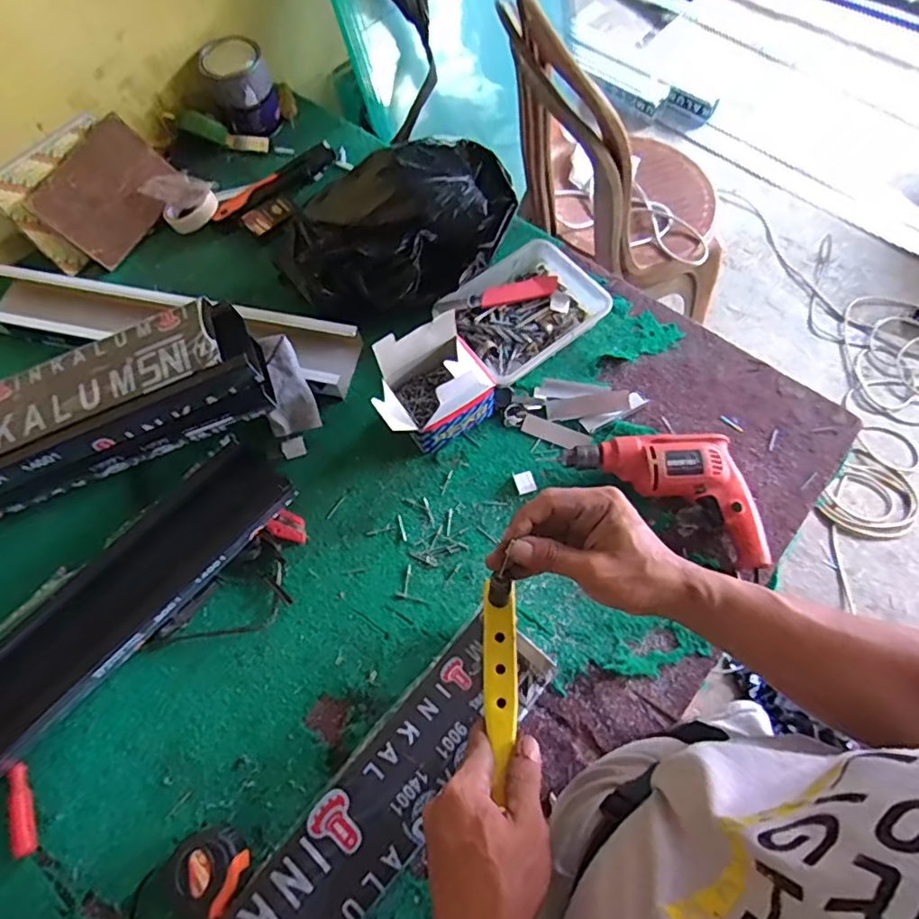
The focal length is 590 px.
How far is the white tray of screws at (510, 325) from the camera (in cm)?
86.2
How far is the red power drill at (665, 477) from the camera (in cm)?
75.2
